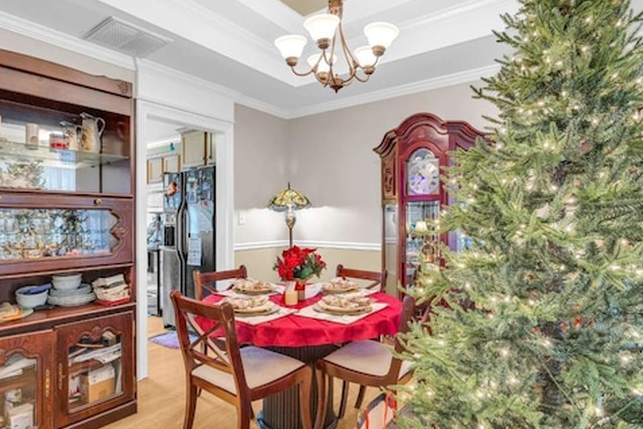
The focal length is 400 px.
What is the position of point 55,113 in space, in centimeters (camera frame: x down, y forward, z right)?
(-66, 248, -174)

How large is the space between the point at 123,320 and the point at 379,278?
1762 mm

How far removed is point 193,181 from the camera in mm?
4213

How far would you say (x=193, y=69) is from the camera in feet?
10.8

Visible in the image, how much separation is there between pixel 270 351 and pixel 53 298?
4.53ft

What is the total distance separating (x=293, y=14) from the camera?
301 cm

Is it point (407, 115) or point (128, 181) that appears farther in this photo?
point (407, 115)

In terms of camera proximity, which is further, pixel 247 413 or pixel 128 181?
pixel 128 181

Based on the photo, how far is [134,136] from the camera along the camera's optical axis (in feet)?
8.47

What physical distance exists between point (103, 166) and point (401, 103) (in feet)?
8.87

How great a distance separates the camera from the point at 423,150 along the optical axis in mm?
3426

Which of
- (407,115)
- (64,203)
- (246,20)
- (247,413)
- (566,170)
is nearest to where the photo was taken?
(566,170)

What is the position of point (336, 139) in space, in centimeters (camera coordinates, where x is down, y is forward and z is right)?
(-81, 430, 15)

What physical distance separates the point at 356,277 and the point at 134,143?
6.11ft

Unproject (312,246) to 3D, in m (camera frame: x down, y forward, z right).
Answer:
(0.36, 4.47, -0.12)

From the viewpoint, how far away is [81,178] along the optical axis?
261 centimetres

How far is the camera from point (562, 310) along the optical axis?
85 cm

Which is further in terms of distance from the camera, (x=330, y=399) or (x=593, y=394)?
(x=330, y=399)

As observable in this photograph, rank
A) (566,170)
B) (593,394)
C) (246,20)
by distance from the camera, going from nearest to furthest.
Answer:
(593,394) < (566,170) < (246,20)

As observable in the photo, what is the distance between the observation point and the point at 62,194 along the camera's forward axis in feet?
7.22

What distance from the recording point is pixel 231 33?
3.08 meters

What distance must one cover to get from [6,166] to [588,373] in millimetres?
2836

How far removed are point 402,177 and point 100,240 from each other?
2424mm
